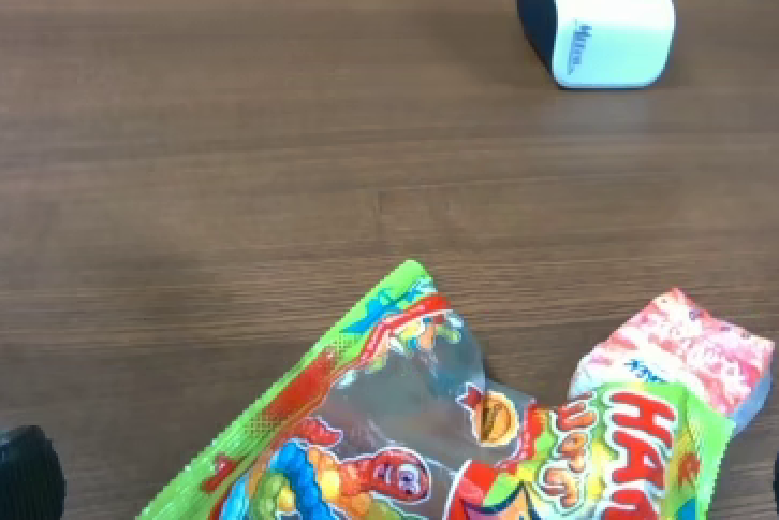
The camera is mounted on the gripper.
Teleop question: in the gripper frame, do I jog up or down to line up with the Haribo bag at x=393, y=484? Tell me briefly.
Shift down.
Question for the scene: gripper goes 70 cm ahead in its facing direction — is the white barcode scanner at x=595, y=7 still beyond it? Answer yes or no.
No.
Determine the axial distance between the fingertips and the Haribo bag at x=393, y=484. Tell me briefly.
It's 7.6 cm.
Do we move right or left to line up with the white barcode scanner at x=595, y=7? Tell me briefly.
Easy: right.
